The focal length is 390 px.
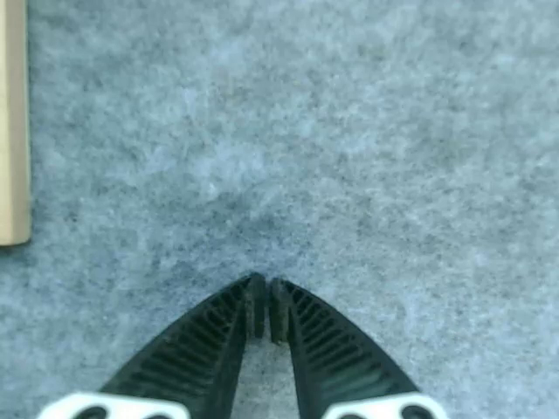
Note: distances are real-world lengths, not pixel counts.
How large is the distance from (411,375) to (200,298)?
6.9 cm

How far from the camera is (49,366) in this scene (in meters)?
0.12

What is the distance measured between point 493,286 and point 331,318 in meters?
0.06

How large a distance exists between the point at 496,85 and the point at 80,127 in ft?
0.38

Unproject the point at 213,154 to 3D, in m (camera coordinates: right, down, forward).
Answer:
(-0.021, -0.016, 0.112)

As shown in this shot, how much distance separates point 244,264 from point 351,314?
0.117 feet

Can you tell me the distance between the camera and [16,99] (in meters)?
0.11

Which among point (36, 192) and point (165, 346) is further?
point (36, 192)

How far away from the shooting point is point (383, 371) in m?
0.08

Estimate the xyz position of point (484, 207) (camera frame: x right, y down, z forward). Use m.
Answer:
(0.057, -0.001, 0.115)

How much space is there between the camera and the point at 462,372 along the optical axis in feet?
0.40

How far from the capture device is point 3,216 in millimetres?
107

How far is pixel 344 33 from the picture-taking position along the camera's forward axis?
0.11 meters

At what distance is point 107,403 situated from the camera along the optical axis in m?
0.07

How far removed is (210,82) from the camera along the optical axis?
0.360 ft

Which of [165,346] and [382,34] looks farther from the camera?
[382,34]

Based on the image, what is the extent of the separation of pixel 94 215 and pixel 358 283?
79 millimetres

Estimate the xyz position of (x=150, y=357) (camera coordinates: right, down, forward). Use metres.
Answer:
(-0.029, 0.031, 0.084)

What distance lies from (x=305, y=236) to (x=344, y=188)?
1.8cm

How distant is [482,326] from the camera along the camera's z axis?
0.392ft
